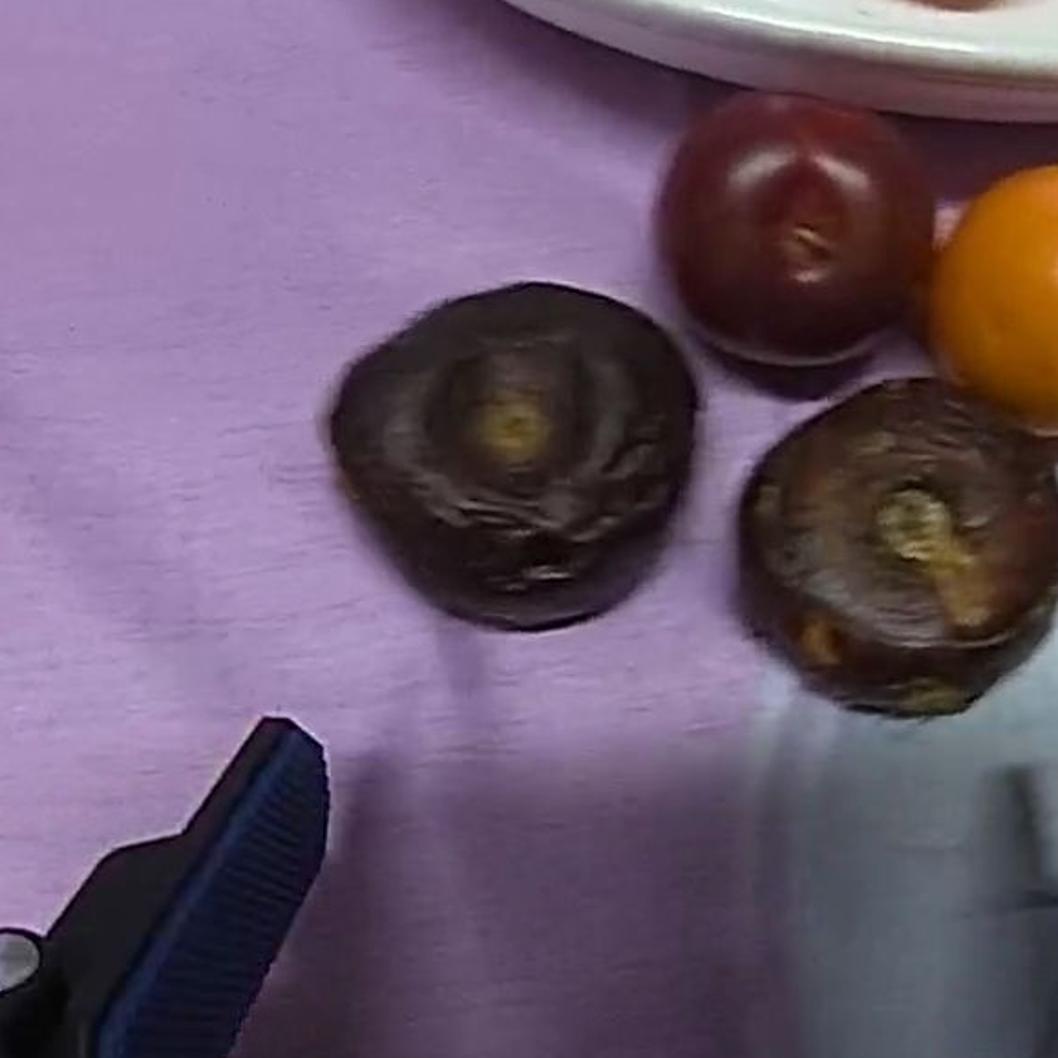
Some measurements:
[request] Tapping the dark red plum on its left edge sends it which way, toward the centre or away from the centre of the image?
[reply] Away from the centre
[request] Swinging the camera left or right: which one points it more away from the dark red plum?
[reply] Left
